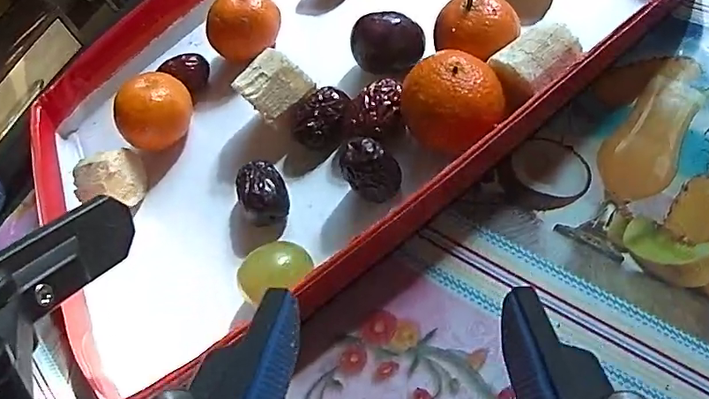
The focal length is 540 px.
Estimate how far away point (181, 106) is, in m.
0.218
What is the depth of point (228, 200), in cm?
20.7
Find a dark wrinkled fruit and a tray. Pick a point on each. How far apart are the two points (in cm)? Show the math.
Dark wrinkled fruit: at (263, 196), depth ≈ 18.3 cm
Tray: at (170, 304), depth ≈ 18.8 cm
Offset across the image ≈ 5.7 cm
Depth offset = 18.8 - 18.3 = 0.5 cm
Total distance = √(offset across the image² + depth offset²) = √(5.7² + 0.5²) = 5.7 cm
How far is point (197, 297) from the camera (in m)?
0.187
